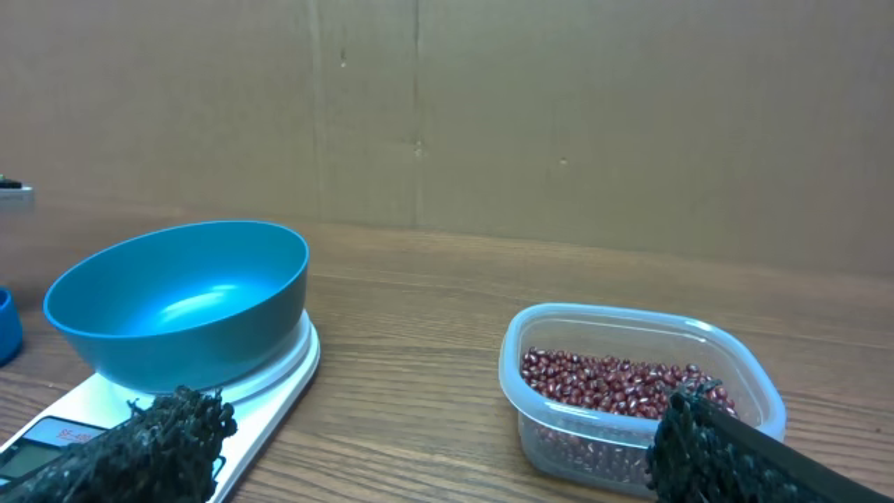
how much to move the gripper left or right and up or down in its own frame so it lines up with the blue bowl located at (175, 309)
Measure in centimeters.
Left: 22.4 cm, down: 13.0 cm

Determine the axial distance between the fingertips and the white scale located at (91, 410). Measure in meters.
0.159 m

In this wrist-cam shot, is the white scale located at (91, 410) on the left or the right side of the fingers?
Left

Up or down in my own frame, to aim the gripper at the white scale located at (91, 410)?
Down

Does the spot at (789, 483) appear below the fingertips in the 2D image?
Yes

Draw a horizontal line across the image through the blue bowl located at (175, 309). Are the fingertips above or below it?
Below

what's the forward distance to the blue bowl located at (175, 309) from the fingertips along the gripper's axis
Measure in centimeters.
24.7 cm

